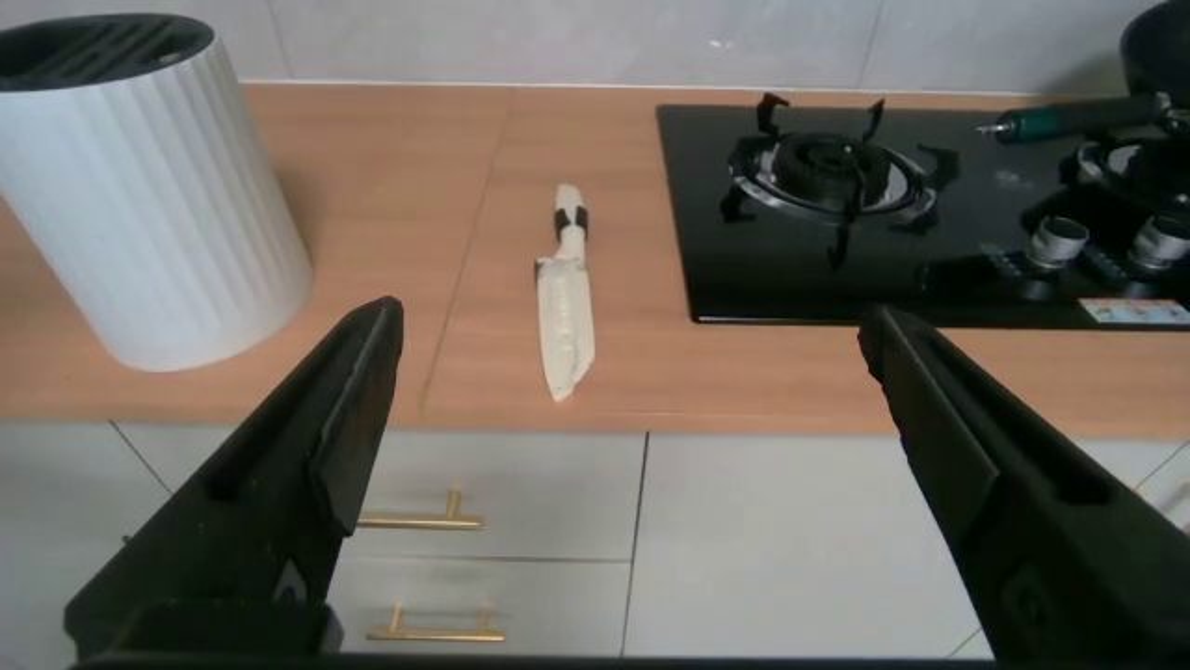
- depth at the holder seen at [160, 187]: 37.9 centimeters
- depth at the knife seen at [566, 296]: 48.8 centimeters
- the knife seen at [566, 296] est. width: 4.4 centimeters
